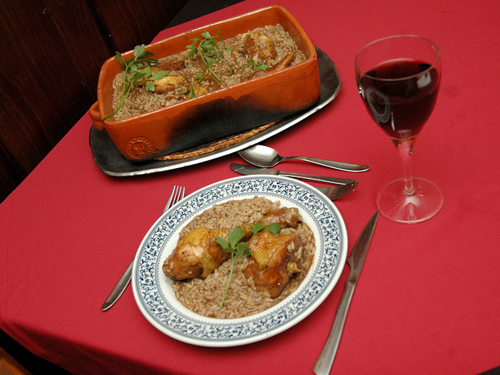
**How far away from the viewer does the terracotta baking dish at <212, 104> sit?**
0.872 m

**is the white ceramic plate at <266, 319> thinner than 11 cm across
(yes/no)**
No

